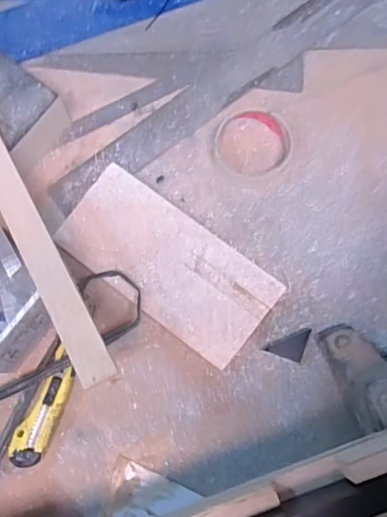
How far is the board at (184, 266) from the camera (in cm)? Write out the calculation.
Edges: (81, 200), (256, 330)
Physical span ≈ 25.2 cm
Span in pixels = √((256 − 81)² + (330 − 200)²) = 218 px
Focal length ≈ 480 px
Depth = focal length × physical span / span in pixels = 480 × 25.2 / 218 = 55.5 cm
